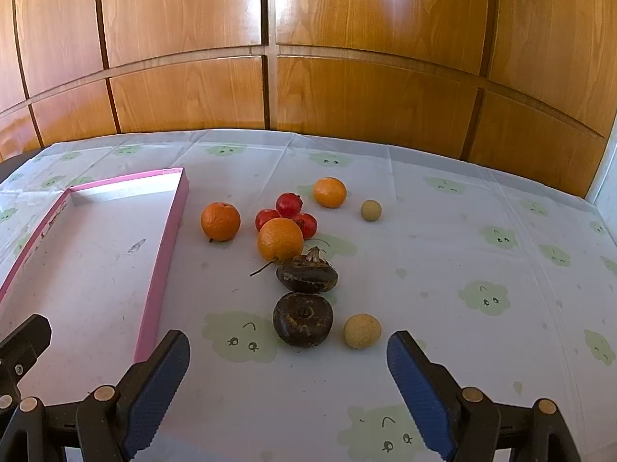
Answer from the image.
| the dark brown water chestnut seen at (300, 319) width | 4.3 cm |
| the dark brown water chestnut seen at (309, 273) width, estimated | 3.9 cm |
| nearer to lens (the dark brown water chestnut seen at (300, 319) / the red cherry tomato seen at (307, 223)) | the dark brown water chestnut |
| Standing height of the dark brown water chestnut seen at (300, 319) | 2.5 cm |
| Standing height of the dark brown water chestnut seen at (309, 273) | 2.9 cm |
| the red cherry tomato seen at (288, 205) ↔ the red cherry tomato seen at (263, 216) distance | 3.6 cm |
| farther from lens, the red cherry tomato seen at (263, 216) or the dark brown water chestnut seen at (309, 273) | the red cherry tomato |
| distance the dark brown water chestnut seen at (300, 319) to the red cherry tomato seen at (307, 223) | 11.6 cm |
